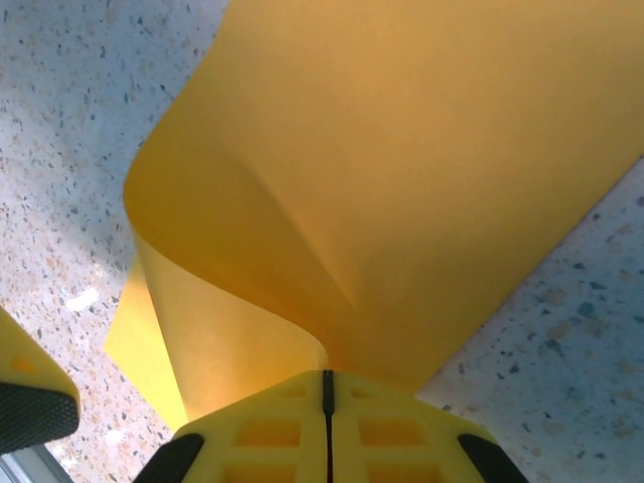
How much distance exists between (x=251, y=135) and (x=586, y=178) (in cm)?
7.5

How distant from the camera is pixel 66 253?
157 millimetres

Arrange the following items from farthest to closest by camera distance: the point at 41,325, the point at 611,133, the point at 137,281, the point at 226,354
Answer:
the point at 41,325, the point at 137,281, the point at 226,354, the point at 611,133

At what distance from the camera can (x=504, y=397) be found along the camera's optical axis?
84 mm

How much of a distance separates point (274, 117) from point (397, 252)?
0.045 metres

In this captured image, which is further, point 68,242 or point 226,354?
point 68,242

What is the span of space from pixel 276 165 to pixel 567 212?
6.4 centimetres

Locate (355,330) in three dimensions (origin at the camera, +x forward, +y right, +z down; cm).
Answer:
(9.7, 0.8, 2.1)

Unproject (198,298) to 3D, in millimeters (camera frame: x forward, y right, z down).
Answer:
(117, -37, 16)

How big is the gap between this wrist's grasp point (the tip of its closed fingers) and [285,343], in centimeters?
1.7

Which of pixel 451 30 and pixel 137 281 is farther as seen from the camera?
pixel 137 281

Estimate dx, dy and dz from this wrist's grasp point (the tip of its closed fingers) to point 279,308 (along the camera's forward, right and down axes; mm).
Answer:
(13, -13, -18)

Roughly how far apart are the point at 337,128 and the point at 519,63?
0.126ft

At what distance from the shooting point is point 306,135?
94 mm

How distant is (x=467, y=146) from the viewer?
79mm

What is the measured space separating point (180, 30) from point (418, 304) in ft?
0.318

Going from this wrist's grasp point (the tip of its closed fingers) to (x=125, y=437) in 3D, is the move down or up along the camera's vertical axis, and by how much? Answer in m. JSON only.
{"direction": "down", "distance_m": 0.045}

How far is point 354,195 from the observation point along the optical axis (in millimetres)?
91

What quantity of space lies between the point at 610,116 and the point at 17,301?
0.234 metres

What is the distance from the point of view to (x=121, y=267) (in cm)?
14.1

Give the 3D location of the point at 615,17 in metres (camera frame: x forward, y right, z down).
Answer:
(0.064, 0.048, -0.037)

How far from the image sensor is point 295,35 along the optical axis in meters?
0.092

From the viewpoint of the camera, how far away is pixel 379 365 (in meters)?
0.096

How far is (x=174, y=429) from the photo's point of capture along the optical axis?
0.144m

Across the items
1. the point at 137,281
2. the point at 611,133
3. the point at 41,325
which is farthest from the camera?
the point at 41,325

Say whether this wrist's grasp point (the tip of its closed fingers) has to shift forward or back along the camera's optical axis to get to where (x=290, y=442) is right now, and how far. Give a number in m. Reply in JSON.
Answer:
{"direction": "back", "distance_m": 0.025}
